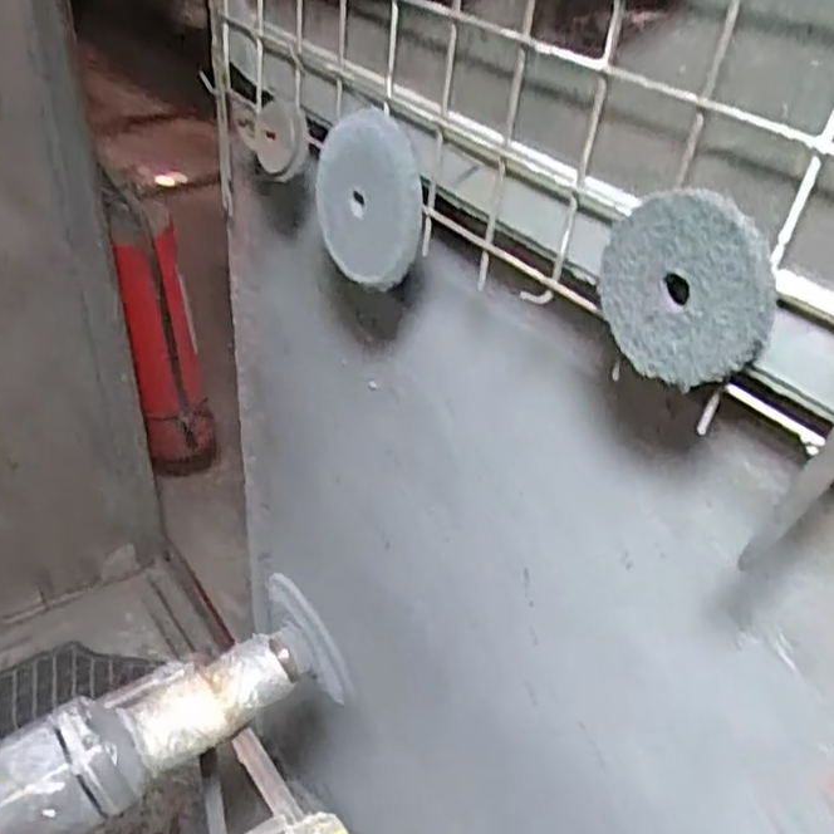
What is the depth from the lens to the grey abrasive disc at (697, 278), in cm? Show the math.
Edges: (686, 188), (686, 391)
Physical span across the view ≈ 9.5 cm
Span in the image = 391 − 188 = 203 px
Focal length ≈ 810 px
Distance = focal length × physical span ÷ span in the image = 810 × 9.5 ÷ 203 = 37.9 cm
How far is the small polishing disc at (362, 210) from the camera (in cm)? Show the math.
Edges: (370, 107), (370, 289)
Physical span across the view ≈ 12.6 cm
Span in the image = 289 − 107 = 182 px
Distance = focal length × physical span ÷ span in the image = 810 × 12.6 ÷ 182 = 56.1 cm
